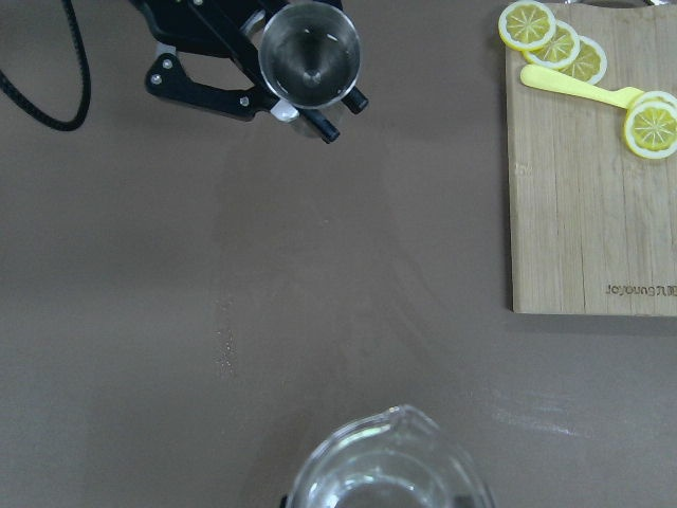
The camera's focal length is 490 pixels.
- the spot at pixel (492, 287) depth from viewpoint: 49.4cm
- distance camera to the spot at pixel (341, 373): 48.3cm
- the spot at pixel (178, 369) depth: 48.5cm
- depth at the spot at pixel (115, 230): 50.7cm
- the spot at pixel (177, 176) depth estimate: 51.6cm
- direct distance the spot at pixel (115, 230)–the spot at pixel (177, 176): 8.4cm
